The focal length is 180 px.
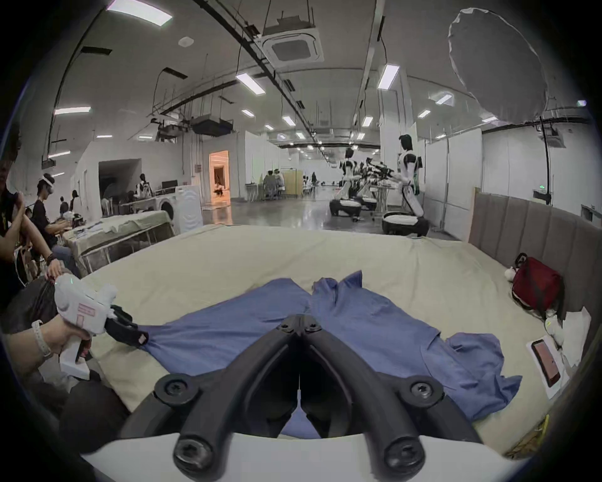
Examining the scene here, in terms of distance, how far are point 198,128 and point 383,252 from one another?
7.655 m

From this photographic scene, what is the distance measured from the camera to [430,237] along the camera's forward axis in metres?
2.442

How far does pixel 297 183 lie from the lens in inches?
296.84

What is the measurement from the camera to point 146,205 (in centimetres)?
233.3

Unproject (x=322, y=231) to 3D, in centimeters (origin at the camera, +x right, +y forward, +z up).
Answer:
(12.9, 109.0, 5.8)

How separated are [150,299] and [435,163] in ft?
14.437

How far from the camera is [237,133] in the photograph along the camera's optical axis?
6223 millimetres

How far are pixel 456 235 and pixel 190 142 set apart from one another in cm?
928.0

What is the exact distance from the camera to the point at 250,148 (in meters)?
6.692

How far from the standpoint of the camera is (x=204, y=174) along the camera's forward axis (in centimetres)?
709.9

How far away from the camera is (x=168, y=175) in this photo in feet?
19.088

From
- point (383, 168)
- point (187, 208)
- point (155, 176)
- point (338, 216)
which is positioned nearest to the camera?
point (383, 168)

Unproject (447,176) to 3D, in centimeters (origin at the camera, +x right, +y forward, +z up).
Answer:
(267.4, 238.7, 118.5)

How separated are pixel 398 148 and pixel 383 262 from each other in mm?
5867

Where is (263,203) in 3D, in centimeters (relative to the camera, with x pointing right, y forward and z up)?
(-138.4, 641.3, 139.4)

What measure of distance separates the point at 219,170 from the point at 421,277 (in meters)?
8.723

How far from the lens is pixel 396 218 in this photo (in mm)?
2311

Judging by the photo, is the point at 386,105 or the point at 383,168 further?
the point at 386,105

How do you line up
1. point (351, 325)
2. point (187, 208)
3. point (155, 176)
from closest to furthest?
point (351, 325)
point (187, 208)
point (155, 176)

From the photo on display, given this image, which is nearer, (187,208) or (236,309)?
(236,309)

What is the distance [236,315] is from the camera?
37.5cm

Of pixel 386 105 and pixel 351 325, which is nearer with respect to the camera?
pixel 351 325

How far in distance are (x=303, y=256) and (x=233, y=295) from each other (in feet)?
1.145
